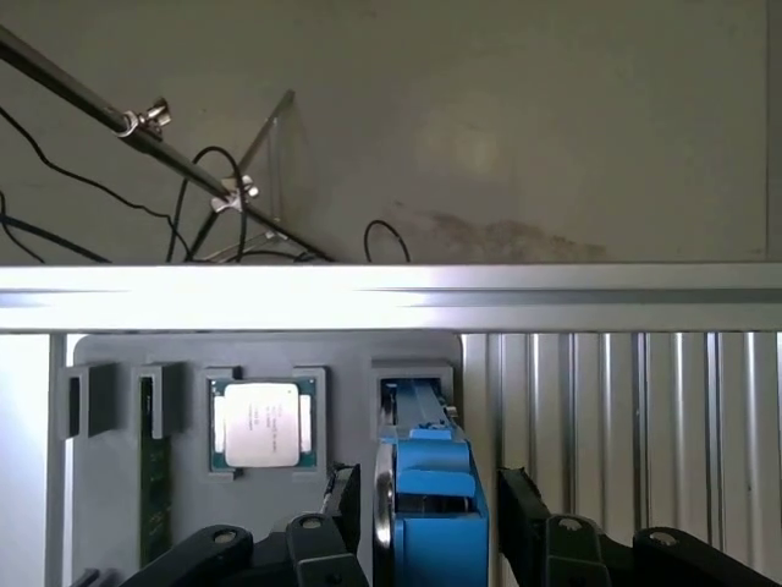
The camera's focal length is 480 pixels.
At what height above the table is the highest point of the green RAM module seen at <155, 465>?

Around 0.030 meters

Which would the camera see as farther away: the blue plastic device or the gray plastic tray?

The gray plastic tray

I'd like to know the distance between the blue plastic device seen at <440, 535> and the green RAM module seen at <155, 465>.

Around 0.188 meters

